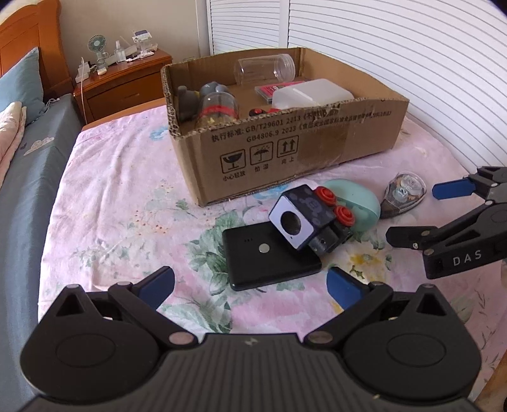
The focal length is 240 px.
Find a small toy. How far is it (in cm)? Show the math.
Position in the image: (305, 215)
Edge pixels: (286, 190), (337, 245)
Apparent size = √((337 - 286)² + (245 - 190)²) = 75 px
Real size ≈ 5.1 cm
Distance from the camera = focal length · real size / apparent size = 240 · 5.1 / 75 = 16.3 cm
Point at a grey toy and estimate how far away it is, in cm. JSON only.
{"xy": [187, 98], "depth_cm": 24.7}
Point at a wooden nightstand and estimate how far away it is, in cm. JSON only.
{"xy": [129, 85], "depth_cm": 83.6}
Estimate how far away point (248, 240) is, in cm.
17.9
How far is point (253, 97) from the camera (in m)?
0.318
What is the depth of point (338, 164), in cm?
24.2
